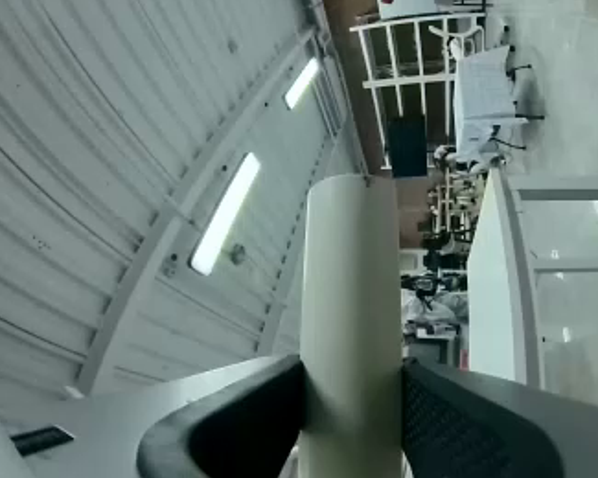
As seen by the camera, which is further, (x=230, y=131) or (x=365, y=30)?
(x=365, y=30)

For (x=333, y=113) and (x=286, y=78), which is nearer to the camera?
(x=286, y=78)

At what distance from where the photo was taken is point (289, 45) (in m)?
3.51

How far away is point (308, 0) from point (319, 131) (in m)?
2.19

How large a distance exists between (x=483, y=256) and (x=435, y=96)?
4268 mm

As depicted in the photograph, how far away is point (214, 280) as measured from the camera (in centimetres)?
267.5

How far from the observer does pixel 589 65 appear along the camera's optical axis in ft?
2.55

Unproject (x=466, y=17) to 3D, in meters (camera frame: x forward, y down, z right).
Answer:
(2.768, -3.175, 2.255)

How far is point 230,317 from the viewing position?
288.2 cm

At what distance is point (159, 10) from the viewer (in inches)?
69.81

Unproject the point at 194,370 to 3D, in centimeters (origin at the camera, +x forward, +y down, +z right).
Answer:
(242.6, 118.8, -97.5)

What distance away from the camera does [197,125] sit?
2364 mm

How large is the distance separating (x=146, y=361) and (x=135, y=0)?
2.70 meters

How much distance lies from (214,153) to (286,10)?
112.80 inches

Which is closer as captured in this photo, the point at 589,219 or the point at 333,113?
the point at 589,219

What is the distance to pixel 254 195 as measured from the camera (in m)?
3.22

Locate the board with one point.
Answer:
(356, 352)

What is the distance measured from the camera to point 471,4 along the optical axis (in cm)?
232.5
